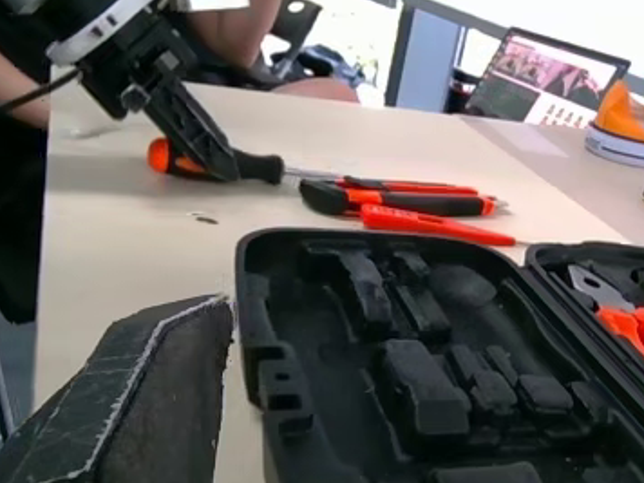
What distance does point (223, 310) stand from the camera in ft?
0.331

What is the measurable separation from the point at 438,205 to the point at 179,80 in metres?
0.184

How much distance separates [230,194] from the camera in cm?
46.8

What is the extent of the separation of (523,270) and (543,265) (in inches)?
0.93

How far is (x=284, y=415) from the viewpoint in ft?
0.740

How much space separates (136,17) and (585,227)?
0.344 m

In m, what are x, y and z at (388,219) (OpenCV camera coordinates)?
(0.041, -0.013, 0.435)

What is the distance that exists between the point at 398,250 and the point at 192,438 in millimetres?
289

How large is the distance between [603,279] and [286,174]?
0.238 meters

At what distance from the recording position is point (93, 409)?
0.065 meters

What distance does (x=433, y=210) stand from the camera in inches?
19.23

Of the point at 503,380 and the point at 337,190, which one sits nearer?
the point at 503,380

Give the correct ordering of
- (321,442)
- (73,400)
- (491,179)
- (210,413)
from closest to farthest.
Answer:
(73,400) → (210,413) → (321,442) → (491,179)

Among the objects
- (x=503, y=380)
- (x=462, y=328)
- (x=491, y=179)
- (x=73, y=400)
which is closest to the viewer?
(x=73, y=400)

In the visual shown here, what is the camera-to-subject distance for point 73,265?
13.84 inches

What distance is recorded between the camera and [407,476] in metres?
0.232

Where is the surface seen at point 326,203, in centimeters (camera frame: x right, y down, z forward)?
(0.4, -2.4, 45.3)

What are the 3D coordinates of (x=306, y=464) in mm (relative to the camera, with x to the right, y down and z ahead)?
(-5, 67, 212)

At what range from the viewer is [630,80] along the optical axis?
1.031 meters

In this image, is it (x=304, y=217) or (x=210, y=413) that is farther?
(x=304, y=217)

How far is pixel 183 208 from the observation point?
43.1cm

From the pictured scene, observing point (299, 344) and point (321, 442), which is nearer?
point (321, 442)

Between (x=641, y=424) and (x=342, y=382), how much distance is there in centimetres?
11.4
